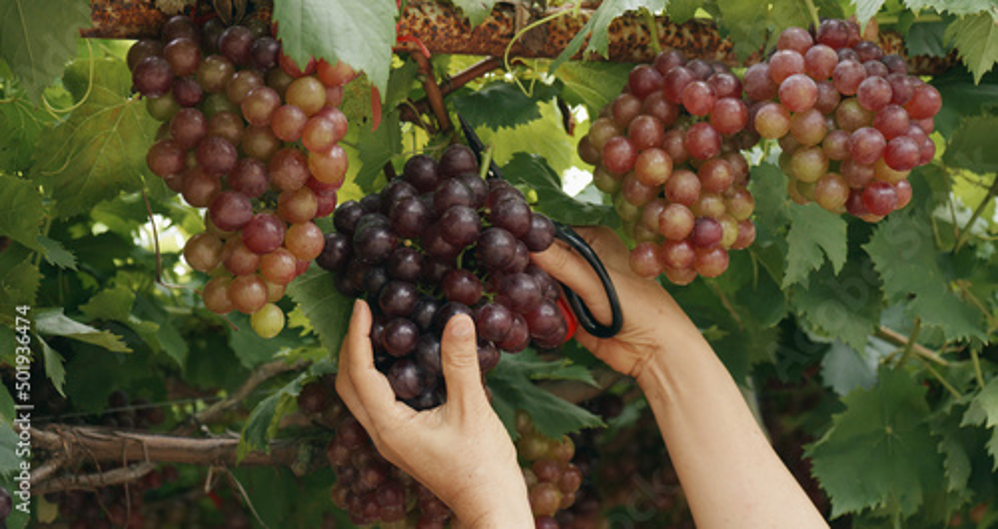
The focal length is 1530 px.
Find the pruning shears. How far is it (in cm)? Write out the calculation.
Location: (577, 248)
Endpoints: (462, 116), (619, 330)
Apparent span = √((619 - 462)² + (330 - 116)²) = 265 px
True span ≈ 20.8 cm
Depth = focal length · true span / apparent span = 1530 · 20.8 / 265 = 120.1 cm
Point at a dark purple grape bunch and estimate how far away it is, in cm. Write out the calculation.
Location: (444, 268)
Endpoints: (374, 194), (521, 350)
Apparent span = √((521 - 374)² + (350 - 194)²) = 214 px
True span ≈ 14.8 cm
Depth = focal length · true span / apparent span = 1530 · 14.8 / 214 = 105.8 cm
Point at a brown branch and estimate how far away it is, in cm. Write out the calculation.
Location: (152, 448)
Endpoints: (32, 440), (296, 456)
Apparent span = √((296 - 32)² + (456 - 440)²) = 264 px
True span ≈ 23.7 cm
Depth = focal length · true span / apparent span = 1530 · 23.7 / 264 = 137.4 cm
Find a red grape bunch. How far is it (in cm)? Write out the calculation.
Location: (244, 152)
Endpoints: (212, 20), (280, 328)
Apparent span = √((280 - 212)² + (328 - 20)²) = 315 px
True span ≈ 20.2 cm
Depth = focal length · true span / apparent span = 1530 · 20.2 / 315 = 98.1 cm
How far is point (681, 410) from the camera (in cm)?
127.0
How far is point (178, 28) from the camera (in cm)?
99.2
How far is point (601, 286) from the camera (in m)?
1.190
